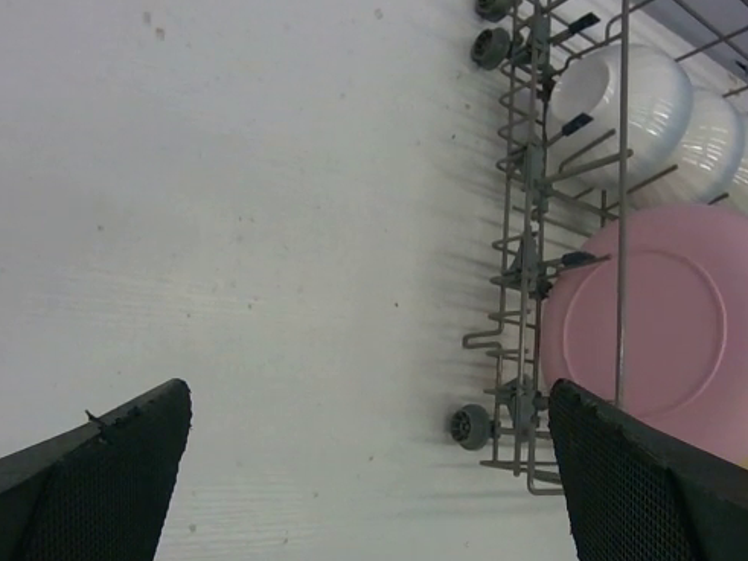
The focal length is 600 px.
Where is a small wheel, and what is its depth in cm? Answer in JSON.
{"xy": [471, 423], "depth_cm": 45.5}
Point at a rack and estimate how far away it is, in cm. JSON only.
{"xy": [549, 8], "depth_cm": 45.7}
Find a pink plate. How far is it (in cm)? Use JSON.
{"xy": [718, 308], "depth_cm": 36.9}
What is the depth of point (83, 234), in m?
0.339
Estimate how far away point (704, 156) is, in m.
0.488
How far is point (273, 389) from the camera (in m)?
0.401
